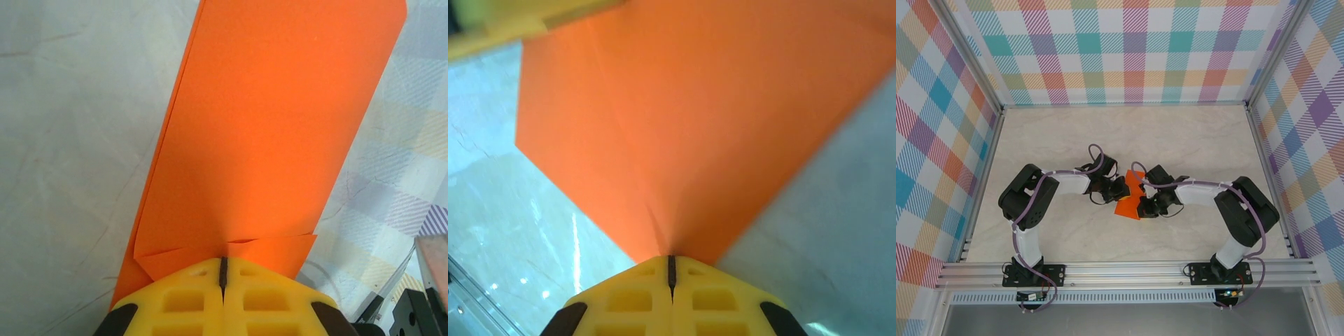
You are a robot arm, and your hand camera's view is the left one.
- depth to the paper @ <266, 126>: 3.2 inches
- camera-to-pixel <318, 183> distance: 4.8 inches
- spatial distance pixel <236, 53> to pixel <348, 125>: 3.1 inches
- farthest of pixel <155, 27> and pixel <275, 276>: pixel <275, 276>
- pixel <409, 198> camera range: 12.2 inches
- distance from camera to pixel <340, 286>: 9.1 inches
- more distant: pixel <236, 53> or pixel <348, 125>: pixel <348, 125>
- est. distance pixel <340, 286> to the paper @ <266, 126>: 8.1 inches
